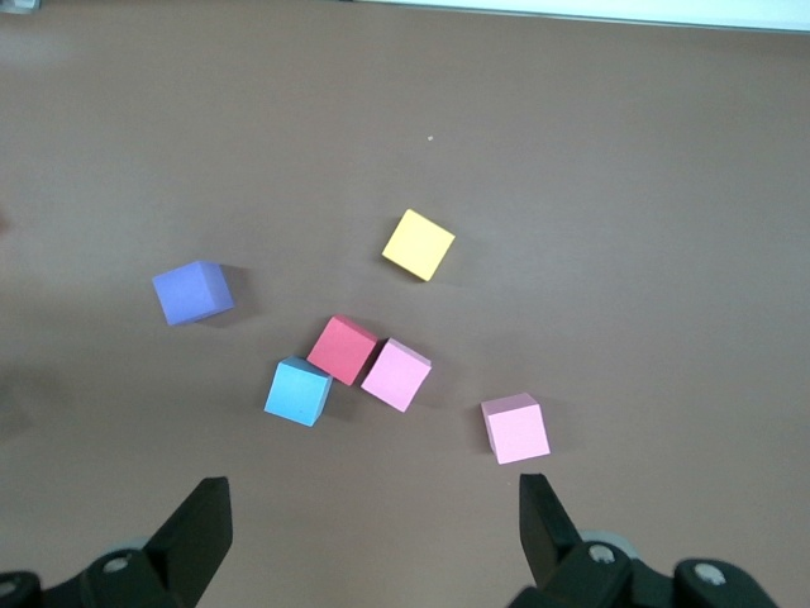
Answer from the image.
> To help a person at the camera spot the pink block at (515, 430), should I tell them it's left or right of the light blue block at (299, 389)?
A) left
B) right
B) right
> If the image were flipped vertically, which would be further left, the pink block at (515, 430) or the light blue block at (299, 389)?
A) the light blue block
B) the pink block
A) the light blue block
